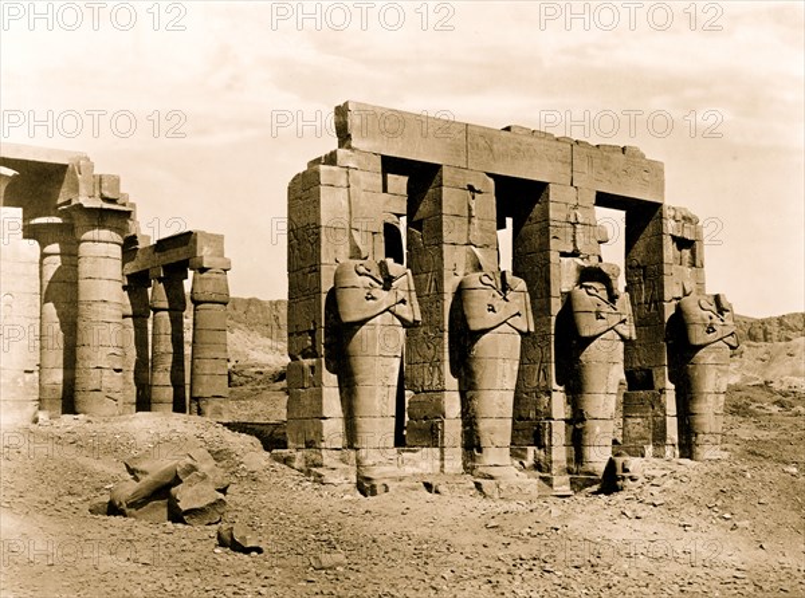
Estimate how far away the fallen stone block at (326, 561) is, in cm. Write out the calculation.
Endpoints: (310, 563), (346, 558)
Actual size ≈ 37.2 cm
Apparent size = √((346 − 310)² + (563 − 558)²) = 36 px
Focal length ≈ 1120 px
Depth = focal length × actual size / apparent size = 1120 × 37.2 / 36 = 1157.3 cm
